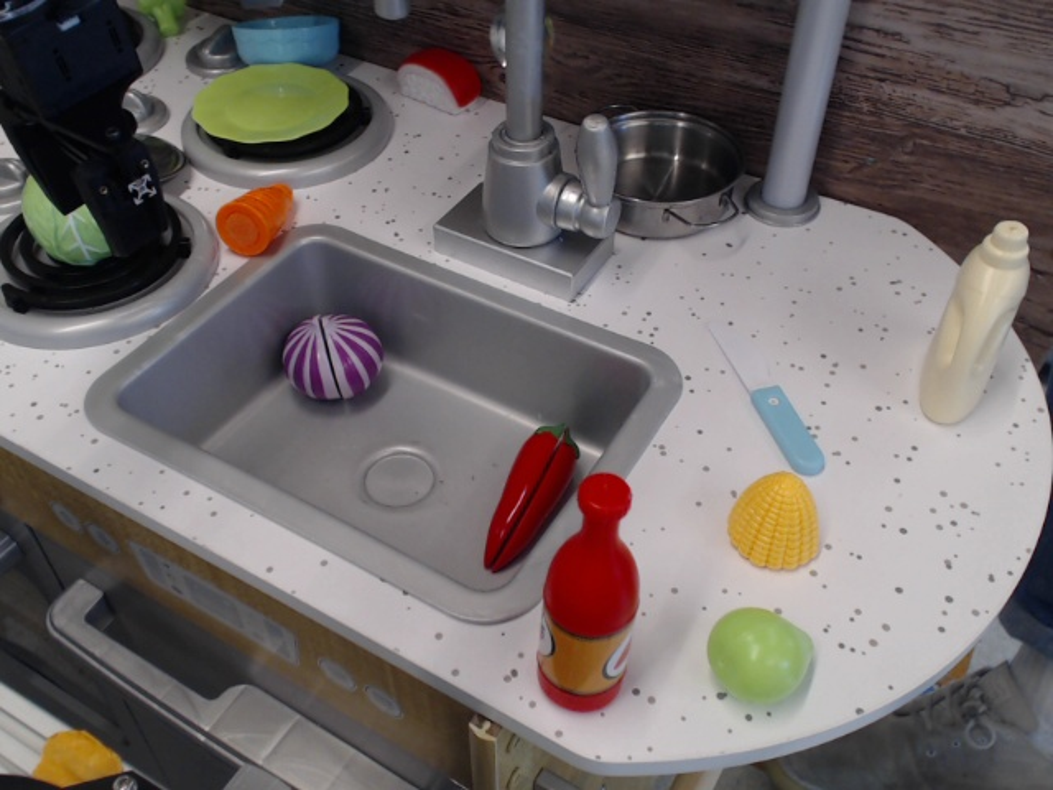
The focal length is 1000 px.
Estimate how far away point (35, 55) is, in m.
0.381
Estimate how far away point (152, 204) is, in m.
0.437
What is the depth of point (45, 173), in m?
0.450
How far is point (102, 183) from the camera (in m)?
0.403
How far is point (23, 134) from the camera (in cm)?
43.3
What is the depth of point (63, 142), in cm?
42.2
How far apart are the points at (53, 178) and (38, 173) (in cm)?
0.8
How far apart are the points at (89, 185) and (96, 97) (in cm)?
3.6
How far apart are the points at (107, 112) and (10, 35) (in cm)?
4.2
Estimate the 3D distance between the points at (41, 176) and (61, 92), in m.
0.067
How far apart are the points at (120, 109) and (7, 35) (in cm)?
4.6
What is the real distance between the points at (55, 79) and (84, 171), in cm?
3.6
